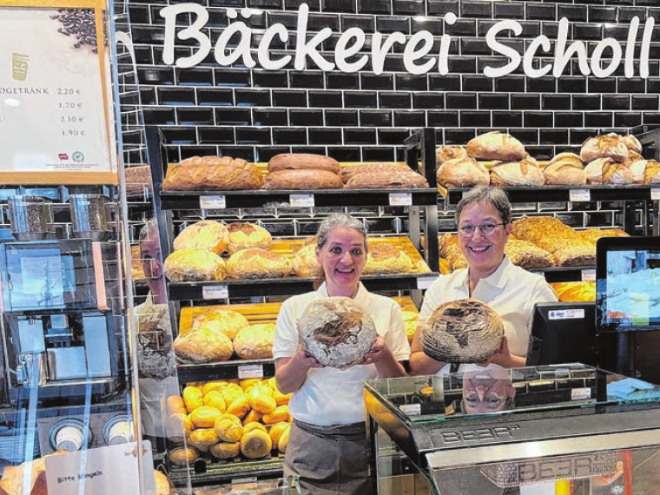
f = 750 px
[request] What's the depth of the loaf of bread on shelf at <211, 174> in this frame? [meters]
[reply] 3.08
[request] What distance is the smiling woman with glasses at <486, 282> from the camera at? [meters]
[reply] 2.68
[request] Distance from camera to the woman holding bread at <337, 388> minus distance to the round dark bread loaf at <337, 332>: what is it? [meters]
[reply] 0.37
